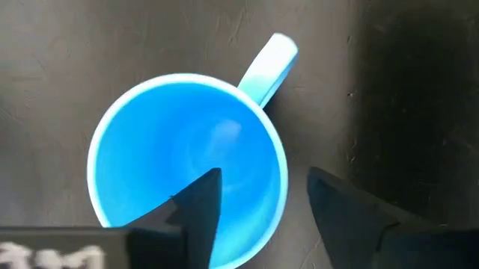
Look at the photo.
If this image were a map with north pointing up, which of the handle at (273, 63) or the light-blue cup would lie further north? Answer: the handle
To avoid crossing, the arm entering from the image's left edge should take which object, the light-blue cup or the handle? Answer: the light-blue cup
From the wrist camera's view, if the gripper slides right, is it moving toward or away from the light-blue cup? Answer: away from
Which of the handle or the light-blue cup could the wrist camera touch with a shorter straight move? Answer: the handle
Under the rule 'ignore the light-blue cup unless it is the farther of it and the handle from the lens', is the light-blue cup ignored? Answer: no
